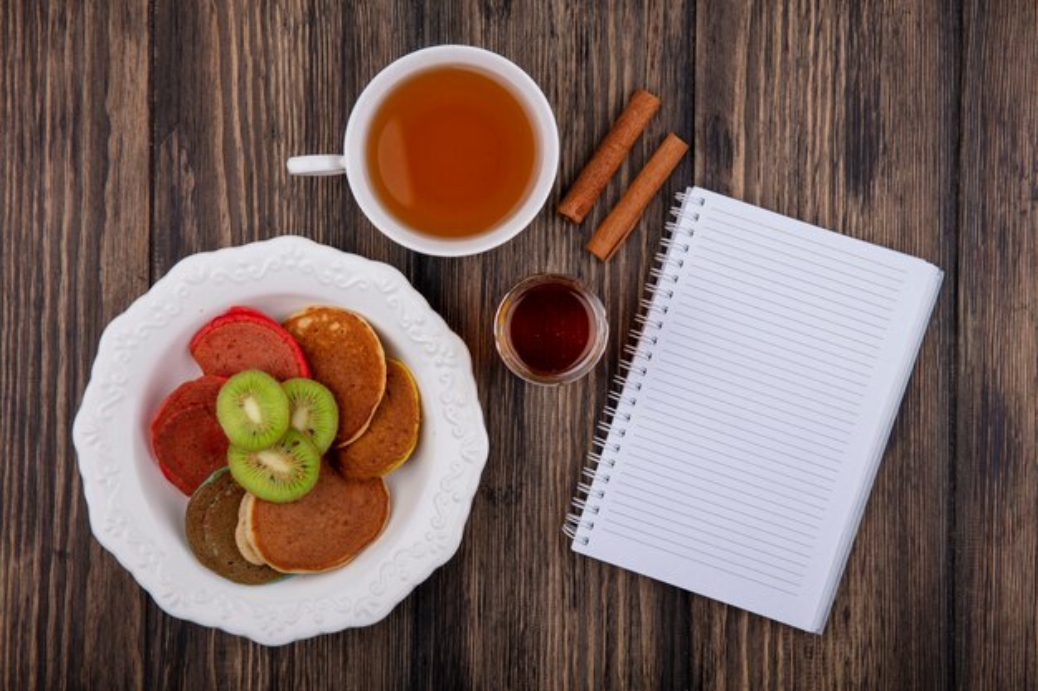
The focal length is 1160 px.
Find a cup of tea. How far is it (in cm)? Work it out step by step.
Pixel: (448, 151)
Edge pixels: (289, 171), (557, 135)
Size in pixels = √((557 - 289)² + (171 - 135)²) = 270 px
True size ≈ 13.7 cm
Distance from the camera = focal length × true size / size in pixels = 1160 × 13.7 / 270 = 58.9 cm
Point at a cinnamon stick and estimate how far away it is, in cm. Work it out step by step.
Pixel: (609, 156)
Edge pixels: (566, 217), (650, 95)
Size in pixels = √((650 - 566)² + (217 - 95)²) = 148 px
True size ≈ 8.1 cm
Distance from the camera = focal length × true size / size in pixels = 1160 × 8.1 / 148 = 63.5 cm
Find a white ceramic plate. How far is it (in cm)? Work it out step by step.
Pixel: (169, 363)
Edge pixels: (80, 410), (481, 469)
Size in pixels = √((481 - 80)² + (469 - 410)²) = 405 px
True size ≈ 21.3 cm
Distance from the camera = focal length × true size / size in pixels = 1160 × 21.3 / 405 = 61.0 cm
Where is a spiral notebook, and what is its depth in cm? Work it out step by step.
Pixel: (755, 410)
Edge pixels: (688, 589), (818, 227)
Size in pixels = √((818 - 688)² + (589 - 227)²) = 385 px
True size ≈ 21.2 cm
Distance from the camera = focal length × true size / size in pixels = 1160 × 21.2 / 385 = 63.9 cm
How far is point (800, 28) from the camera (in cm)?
64.7
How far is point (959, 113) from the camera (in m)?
0.650
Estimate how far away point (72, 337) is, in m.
0.647
